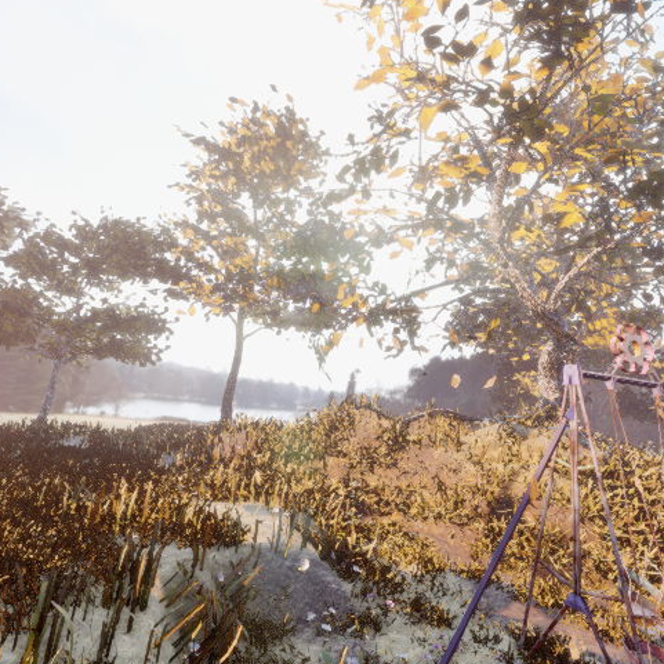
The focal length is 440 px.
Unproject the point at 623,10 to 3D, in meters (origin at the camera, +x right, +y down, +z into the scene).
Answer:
(11.03, -12.24, 16.49)

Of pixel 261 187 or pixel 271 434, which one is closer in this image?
pixel 271 434

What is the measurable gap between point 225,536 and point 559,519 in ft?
38.9

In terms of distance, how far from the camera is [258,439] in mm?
23765

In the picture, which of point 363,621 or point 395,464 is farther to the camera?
point 395,464

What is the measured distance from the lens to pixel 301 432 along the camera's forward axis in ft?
83.6

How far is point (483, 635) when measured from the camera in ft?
35.9

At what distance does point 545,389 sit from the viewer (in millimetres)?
29394

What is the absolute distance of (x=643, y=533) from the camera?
57.4 feet

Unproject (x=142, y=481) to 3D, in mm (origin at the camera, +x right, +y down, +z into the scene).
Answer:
(-7241, 5634, 16936)

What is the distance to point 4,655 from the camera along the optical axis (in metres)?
6.21

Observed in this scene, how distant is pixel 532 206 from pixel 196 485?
23.3m

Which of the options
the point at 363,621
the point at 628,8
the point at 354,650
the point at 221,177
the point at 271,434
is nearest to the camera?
the point at 354,650

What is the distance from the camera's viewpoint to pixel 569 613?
41.7 ft

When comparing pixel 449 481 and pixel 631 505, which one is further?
pixel 449 481

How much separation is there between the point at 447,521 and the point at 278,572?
915 centimetres

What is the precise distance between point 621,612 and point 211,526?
11418 mm

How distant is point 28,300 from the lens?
129 ft

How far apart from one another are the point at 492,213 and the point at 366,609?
20.4m

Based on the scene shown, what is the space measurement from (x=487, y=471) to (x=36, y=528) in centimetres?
1639

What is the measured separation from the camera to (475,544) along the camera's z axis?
1749 centimetres

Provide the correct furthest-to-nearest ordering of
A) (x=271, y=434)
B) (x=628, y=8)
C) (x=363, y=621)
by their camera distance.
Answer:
(x=271, y=434)
(x=628, y=8)
(x=363, y=621)

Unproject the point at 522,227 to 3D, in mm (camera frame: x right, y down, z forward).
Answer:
(12029, -6732, 28179)
